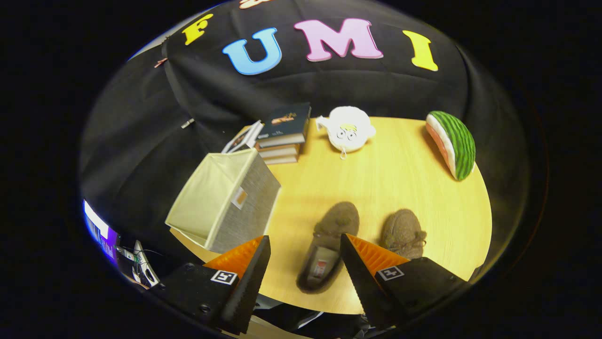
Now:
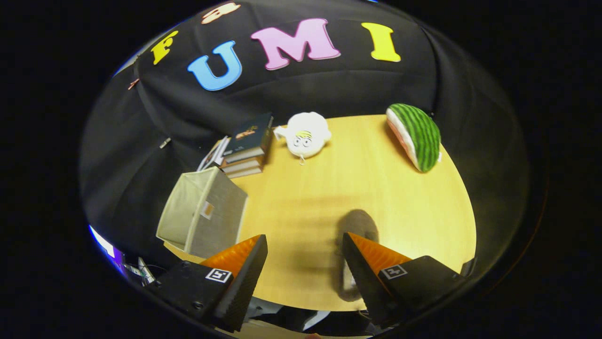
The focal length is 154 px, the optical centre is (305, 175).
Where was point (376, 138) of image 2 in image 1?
[415, 141]
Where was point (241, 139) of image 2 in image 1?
[277, 124]
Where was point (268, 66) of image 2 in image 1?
[310, 57]
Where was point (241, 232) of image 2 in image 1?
[270, 227]
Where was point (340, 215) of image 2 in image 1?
[383, 215]
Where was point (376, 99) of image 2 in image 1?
[413, 104]
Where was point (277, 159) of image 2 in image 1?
[314, 151]
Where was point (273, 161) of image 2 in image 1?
[309, 152]
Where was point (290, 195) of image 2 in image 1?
[330, 189]
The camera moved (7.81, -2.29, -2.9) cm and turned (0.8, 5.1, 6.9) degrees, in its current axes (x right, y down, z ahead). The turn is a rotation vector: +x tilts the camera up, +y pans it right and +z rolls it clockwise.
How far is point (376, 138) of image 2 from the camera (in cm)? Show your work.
In image 1: (415, 141)
Lens distortion: too large to triangulate
Depth by eye ≈ 50.9 cm
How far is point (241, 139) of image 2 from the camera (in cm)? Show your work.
In image 1: (277, 124)
Lens distortion: too large to triangulate
Depth by eye ≈ 52.5 cm
